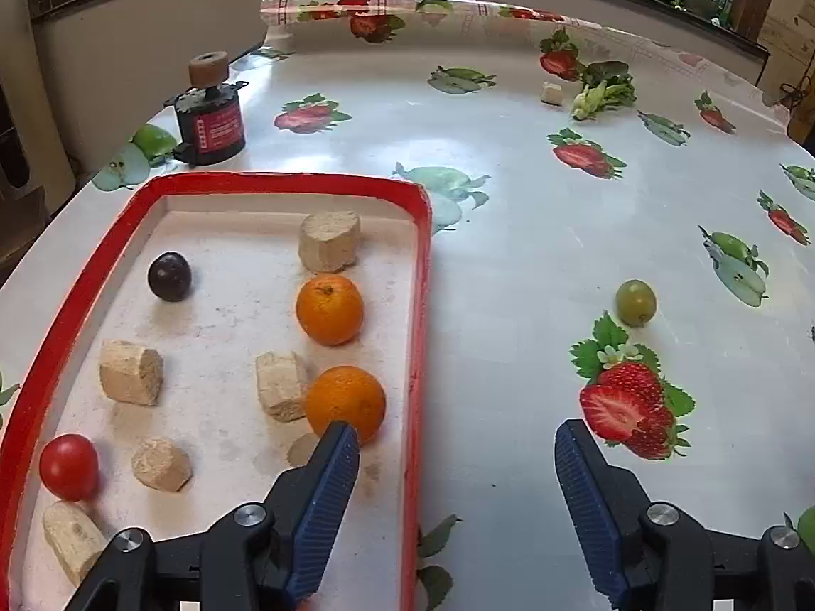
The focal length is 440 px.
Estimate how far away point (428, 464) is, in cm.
19.0
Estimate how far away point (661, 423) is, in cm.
21.8
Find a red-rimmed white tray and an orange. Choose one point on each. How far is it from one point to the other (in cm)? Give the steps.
Red-rimmed white tray: pixel (234, 226), depth: about 26.7 cm
Orange: pixel (329, 303), depth: about 20.3 cm
Difference in the image plane: about 10.5 cm
Depth difference = 26.7 - 20.3 = 6.4 cm
Straight-line distance = sqrt(difference in the image plane^2 + depth difference^2) = sqrt(10.5^2 + 6.4^2) = 12.3 cm
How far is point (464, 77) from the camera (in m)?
0.484
